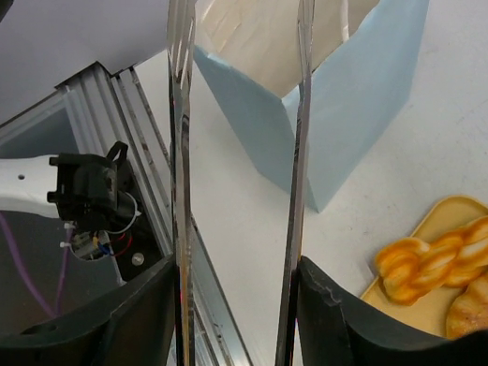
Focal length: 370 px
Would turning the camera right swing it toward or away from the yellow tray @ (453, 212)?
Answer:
Toward.
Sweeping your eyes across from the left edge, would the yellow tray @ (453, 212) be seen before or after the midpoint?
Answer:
After.
